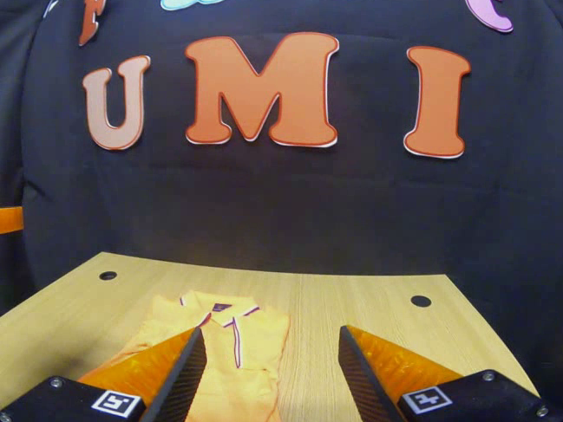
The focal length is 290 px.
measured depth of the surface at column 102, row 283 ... 61.7cm
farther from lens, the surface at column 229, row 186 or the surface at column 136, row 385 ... The surface at column 229, row 186
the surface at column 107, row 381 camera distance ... 7.3cm
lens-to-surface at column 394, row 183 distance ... 60.9cm
